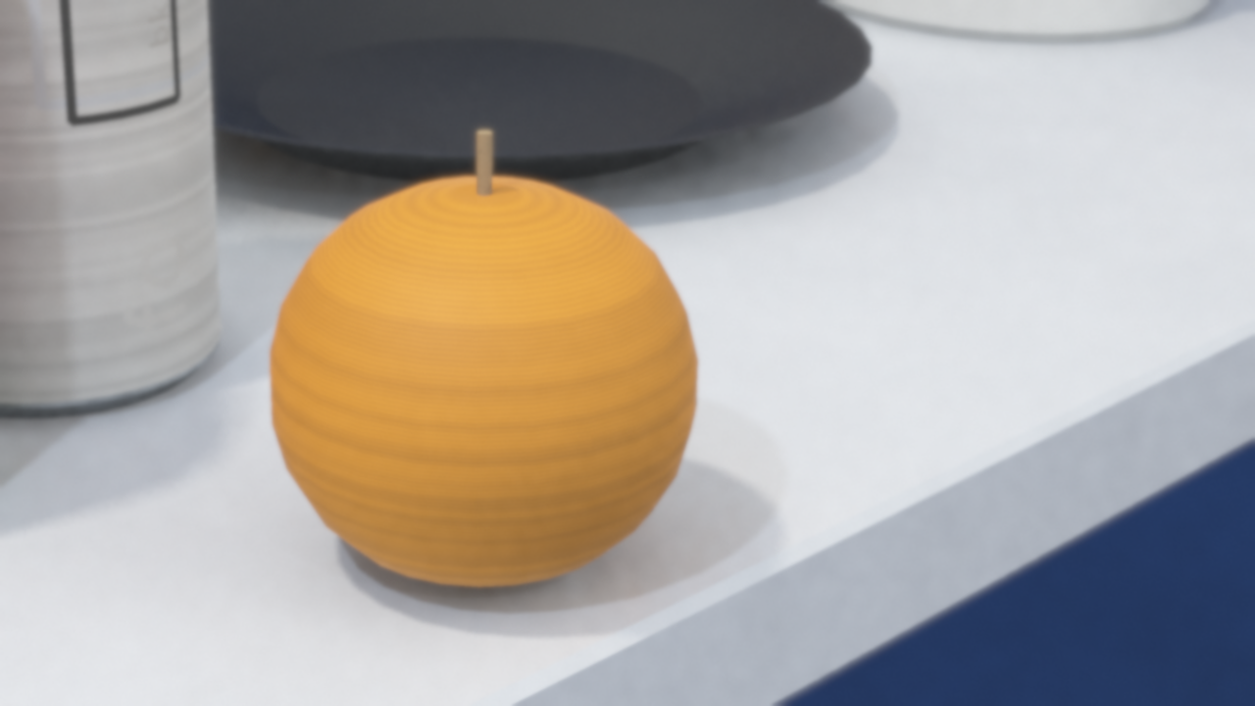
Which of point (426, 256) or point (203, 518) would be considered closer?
point (426, 256)

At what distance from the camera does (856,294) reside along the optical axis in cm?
53.9

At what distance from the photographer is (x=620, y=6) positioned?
0.718m

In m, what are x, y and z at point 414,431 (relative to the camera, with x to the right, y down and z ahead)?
(-0.032, 0.012, 0.375)

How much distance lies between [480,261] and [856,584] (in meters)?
0.104

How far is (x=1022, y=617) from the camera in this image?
1054mm

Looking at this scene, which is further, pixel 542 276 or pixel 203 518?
pixel 203 518

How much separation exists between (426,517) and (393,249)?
42mm

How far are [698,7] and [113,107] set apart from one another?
28.9cm

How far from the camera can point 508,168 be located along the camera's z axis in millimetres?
587

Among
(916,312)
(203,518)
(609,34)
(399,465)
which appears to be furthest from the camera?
(609,34)

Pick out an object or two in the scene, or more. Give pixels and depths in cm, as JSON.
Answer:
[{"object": "plate", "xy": [519, 79], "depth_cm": 67.2}]

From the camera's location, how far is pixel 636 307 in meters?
0.387

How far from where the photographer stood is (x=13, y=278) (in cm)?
45.3

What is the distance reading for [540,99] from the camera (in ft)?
2.150

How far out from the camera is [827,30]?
0.671m

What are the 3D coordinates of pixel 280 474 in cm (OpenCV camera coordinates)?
(-6.2, 2.2, 44.9)

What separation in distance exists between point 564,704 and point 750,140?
0.908 feet
